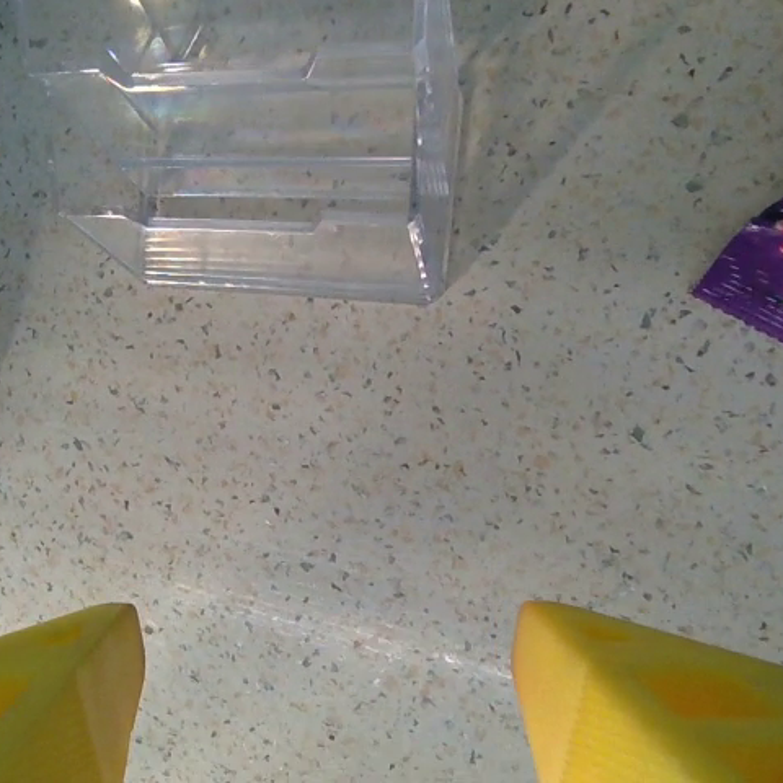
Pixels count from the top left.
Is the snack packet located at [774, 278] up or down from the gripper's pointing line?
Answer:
up
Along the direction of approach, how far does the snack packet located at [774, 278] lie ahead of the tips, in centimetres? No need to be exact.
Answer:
8
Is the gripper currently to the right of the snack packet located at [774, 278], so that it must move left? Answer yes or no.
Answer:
No
